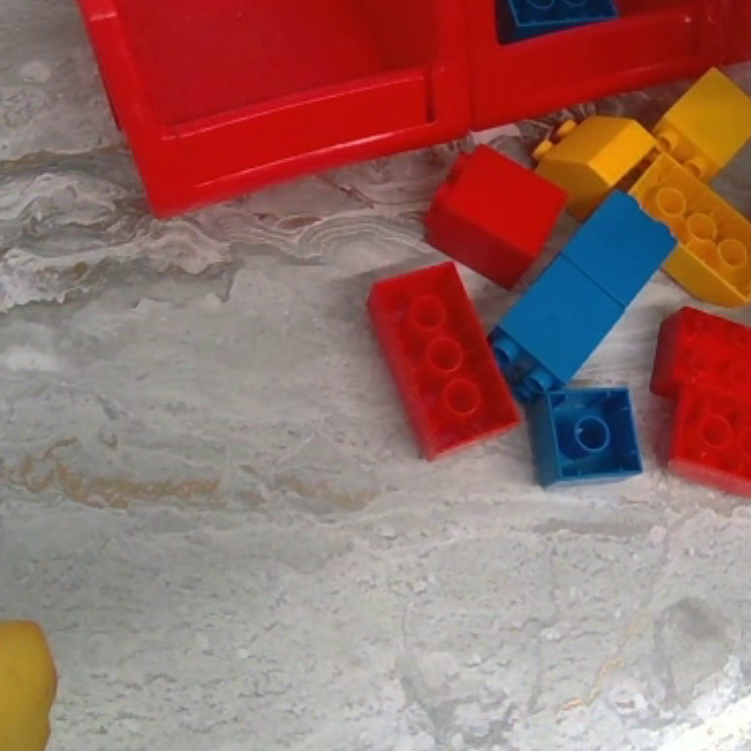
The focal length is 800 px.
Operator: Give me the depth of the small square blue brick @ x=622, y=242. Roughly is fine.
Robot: 296 mm
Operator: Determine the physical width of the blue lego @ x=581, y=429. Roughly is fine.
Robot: 38 mm
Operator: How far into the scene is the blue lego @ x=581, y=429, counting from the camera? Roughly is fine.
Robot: 285 mm
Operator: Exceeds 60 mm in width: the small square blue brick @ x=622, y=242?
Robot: no
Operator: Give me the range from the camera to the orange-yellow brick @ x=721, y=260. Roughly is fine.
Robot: 314 mm
